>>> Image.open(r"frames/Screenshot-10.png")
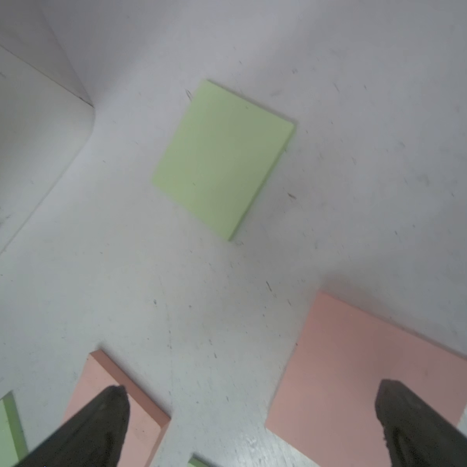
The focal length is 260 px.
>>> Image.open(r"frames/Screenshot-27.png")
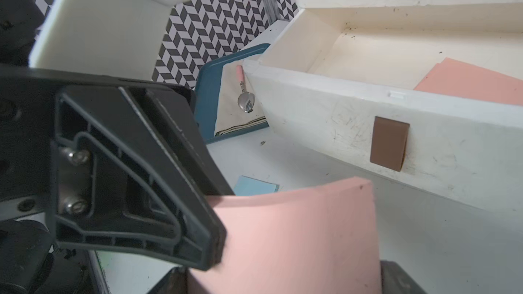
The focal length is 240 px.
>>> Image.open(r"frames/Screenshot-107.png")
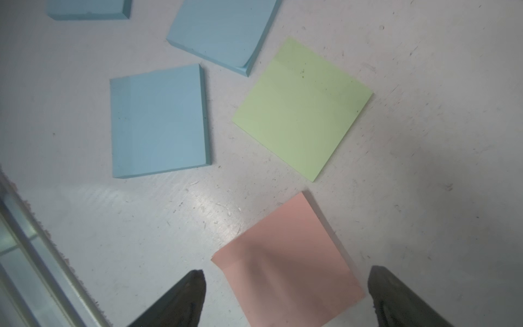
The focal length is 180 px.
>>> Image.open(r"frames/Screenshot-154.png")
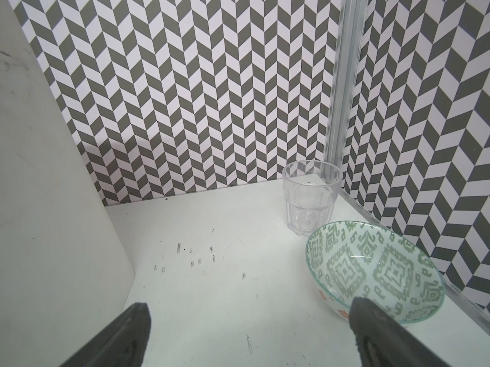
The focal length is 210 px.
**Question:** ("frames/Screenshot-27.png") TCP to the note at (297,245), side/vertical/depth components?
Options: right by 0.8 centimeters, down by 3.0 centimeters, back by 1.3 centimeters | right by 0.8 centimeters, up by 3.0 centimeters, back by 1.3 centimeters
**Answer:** right by 0.8 centimeters, up by 3.0 centimeters, back by 1.3 centimeters

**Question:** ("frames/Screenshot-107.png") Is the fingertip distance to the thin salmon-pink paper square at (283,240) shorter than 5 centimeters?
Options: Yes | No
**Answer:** Yes

